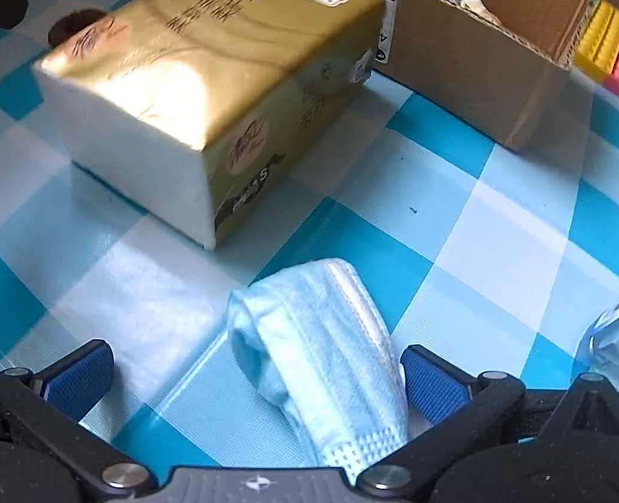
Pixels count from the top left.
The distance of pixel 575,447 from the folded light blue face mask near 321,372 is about 3 in.
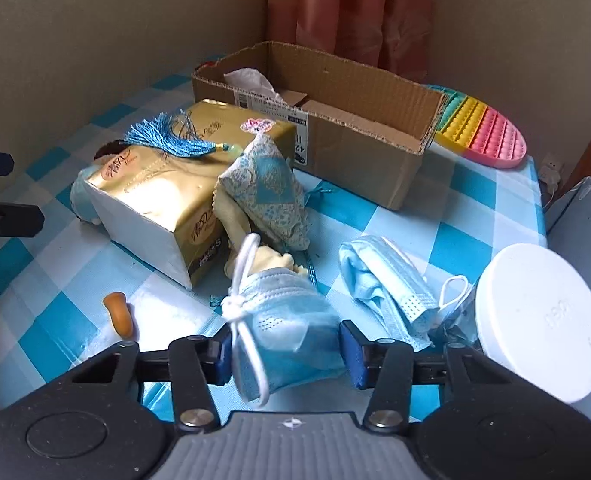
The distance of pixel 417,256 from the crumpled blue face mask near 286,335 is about 6 in.
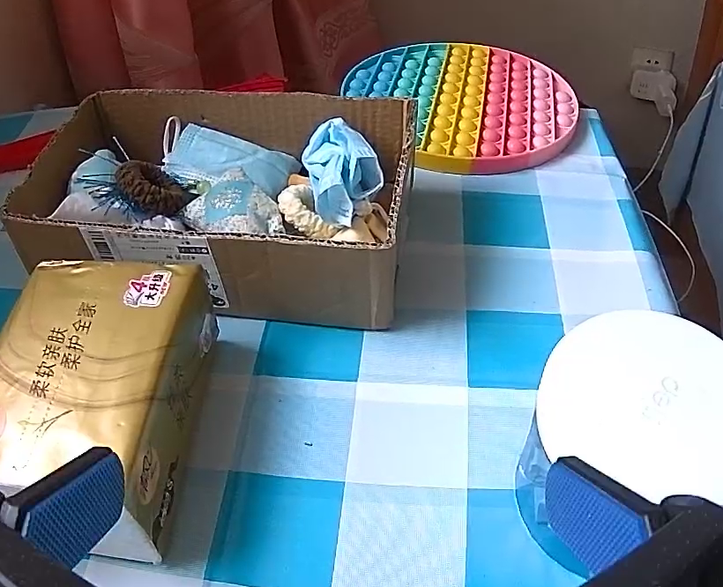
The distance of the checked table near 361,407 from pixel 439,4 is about 39 in.
